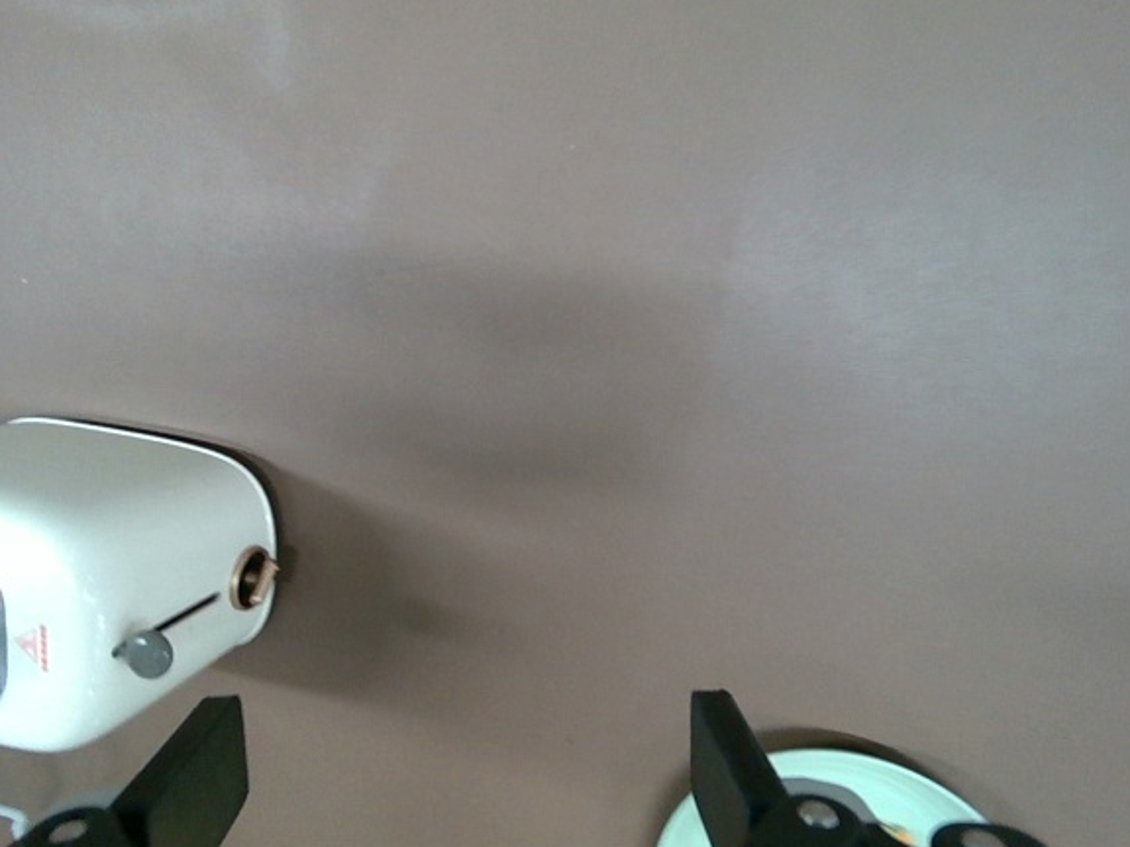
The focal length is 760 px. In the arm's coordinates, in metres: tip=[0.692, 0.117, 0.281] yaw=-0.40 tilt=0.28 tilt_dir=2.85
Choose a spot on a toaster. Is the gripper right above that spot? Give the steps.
Toaster: pixel (85, 583)
Where the gripper would land: (648, 440)
Gap right in the image: about -0.243 m
Gap up in the image: about -0.049 m
Image right, in the arm's axes = (cos(yaw), sin(yaw)) = (cos(-0.40), sin(-0.40)) = (0.921, -0.389)
Image up, in the arm's axes = (-sin(yaw), cos(yaw)) = (0.389, 0.921)
Move = gap right * image right + gap up * image up = -0.243 * (0.921, -0.389) + (-0.049) * (0.389, 0.921) = (-0.243, 0.049) m
Target = tip + move = (0.692, 0.117) + (-0.243, 0.049) = (0.449, 0.166) m
Length of the move = sqrt((-0.243)^2 + 0.049^2) = 0.248 m
Lined up (within 0.02 m)? 0.248 >= 0.02, so no
